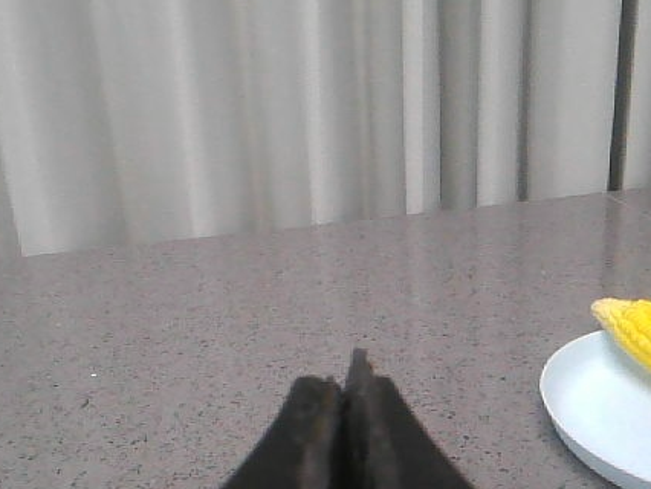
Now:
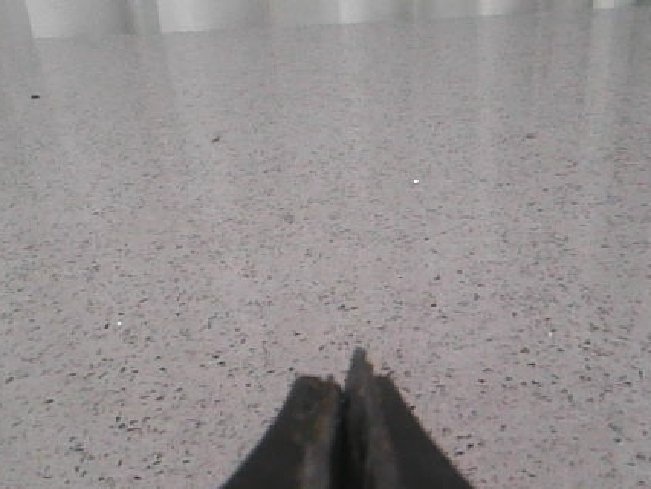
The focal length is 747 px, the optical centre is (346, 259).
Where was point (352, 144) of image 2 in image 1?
[208, 401]
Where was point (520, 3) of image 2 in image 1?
[347, 212]
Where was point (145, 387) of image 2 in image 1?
out of view
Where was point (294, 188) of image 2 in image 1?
[160, 463]
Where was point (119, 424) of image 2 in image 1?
out of view
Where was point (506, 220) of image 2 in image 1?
hidden
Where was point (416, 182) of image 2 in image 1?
hidden
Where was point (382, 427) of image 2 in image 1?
on the gripper
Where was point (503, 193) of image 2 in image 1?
hidden
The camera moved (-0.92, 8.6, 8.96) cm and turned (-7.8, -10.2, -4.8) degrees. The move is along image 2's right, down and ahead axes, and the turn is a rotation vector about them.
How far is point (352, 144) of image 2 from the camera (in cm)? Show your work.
Same point in image 1: (208, 401)
Lens distortion: small
Without the rotation = (208, 401) rotated by (7.8, 10.2, 4.8) degrees = (337, 290)
Shift in y = 290 − 144 = 146 px
Pixels from centre = 290 − 259 = 31 px
Depth = (focal length × move down − pixels from centre × move ahead) ÷ shift = (747 × 8.6 − 31 × 8.96) ÷ 146 = (6424.2 − 277.76) ÷ 146 = 6146.44 ÷ 146 = 42.1 cm
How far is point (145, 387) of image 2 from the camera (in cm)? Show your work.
Same point in image 1: out of view, so can't triangulate
Estimated depth ≈ 23.8 cm
